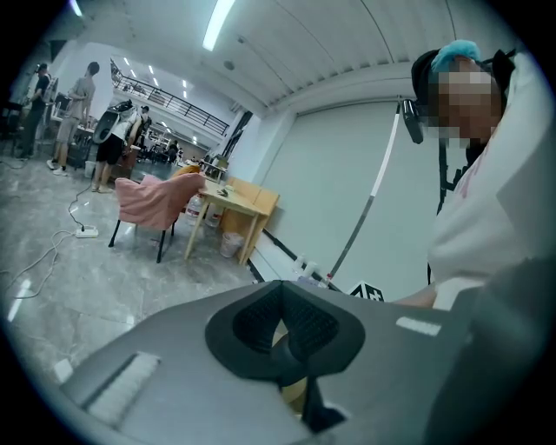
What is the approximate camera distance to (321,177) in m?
1.403

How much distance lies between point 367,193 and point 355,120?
99.6 centimetres

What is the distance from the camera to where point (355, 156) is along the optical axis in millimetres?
1147

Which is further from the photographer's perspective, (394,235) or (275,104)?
(275,104)

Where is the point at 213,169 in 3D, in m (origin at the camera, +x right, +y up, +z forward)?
(-1.606, 1.180, 2.856)

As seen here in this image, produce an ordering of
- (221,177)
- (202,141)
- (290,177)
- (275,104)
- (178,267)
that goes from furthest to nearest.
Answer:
(202,141) → (221,177) → (275,104) → (290,177) → (178,267)

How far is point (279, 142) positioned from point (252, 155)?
2.113ft

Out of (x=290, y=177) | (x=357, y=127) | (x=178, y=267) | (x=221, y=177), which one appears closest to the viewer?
(x=178, y=267)

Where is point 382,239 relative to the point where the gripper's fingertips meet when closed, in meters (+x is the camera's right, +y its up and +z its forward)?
(0.771, -0.104, 0.726)

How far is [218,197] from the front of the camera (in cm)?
112.7

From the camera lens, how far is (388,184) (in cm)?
87.8

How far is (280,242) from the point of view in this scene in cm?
160.1

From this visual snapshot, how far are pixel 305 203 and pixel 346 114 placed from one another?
1.336 m

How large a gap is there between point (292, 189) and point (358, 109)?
138.1cm

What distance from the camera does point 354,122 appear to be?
123.1 centimetres

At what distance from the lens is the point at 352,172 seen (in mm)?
1142

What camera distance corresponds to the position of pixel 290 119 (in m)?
2.119

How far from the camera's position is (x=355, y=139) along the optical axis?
1180mm

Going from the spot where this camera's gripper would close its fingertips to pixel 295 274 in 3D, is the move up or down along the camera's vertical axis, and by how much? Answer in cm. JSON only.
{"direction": "down", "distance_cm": 46.9}

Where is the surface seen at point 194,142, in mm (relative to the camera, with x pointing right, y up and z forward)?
(-4149, 3718, 5142)

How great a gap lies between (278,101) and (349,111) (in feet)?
5.873

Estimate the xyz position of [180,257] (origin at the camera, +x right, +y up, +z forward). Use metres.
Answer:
(-1.032, -0.406, 1.137)

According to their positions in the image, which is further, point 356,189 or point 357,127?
point 357,127

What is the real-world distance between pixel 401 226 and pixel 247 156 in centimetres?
294.3

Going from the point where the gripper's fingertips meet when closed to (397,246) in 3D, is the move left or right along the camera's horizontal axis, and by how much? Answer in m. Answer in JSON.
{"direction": "right", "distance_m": 0.840}

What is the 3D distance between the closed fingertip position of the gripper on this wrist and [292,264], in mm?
1311

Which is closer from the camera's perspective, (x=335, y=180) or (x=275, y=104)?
(x=335, y=180)
